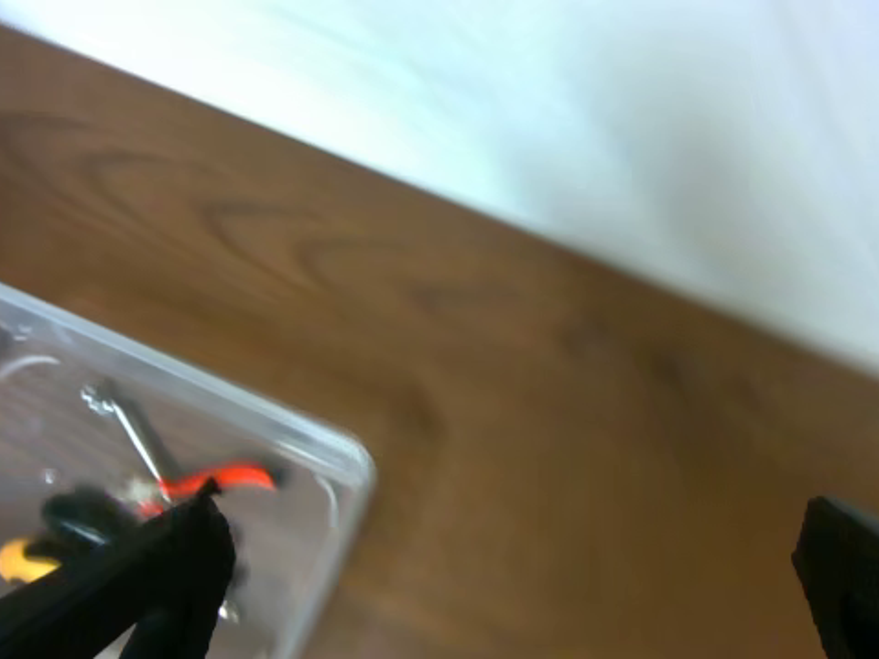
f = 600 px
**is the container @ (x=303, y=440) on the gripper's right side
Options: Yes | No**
No

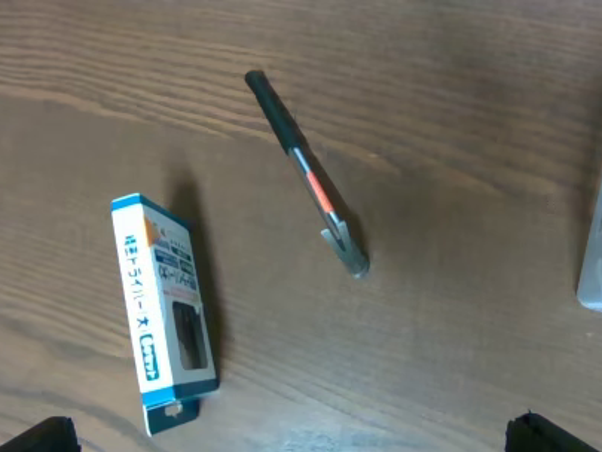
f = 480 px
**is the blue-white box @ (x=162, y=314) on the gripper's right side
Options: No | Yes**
No

